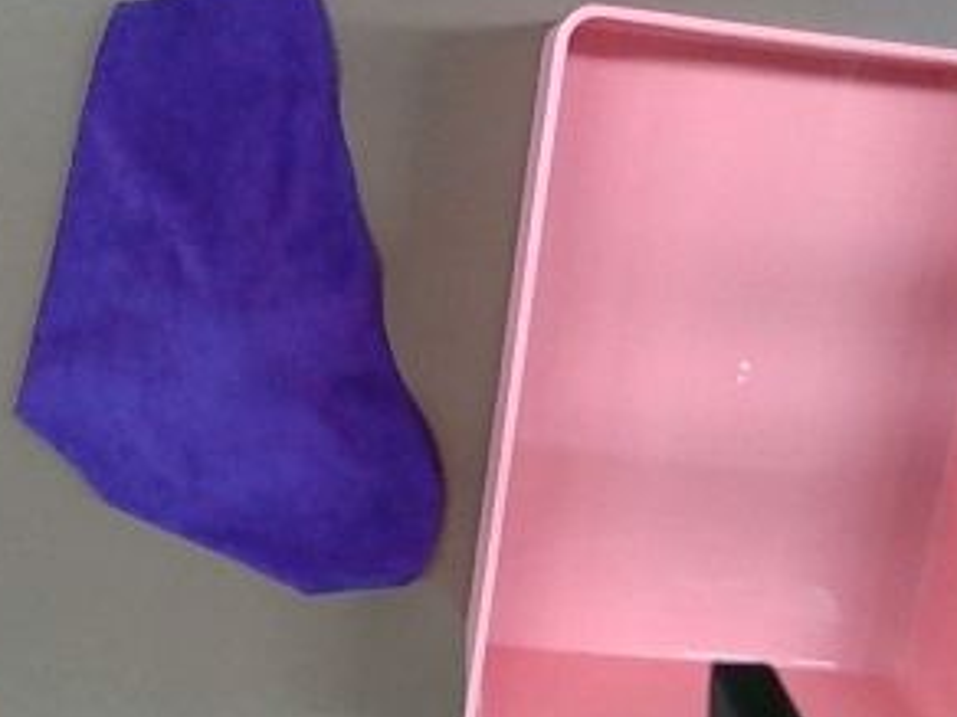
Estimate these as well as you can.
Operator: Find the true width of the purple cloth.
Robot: I'd put it at 6.5 inches.
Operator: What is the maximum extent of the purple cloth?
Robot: around 10.6 inches
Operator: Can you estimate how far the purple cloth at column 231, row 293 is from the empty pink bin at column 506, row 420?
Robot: The distance is about 5.6 inches.
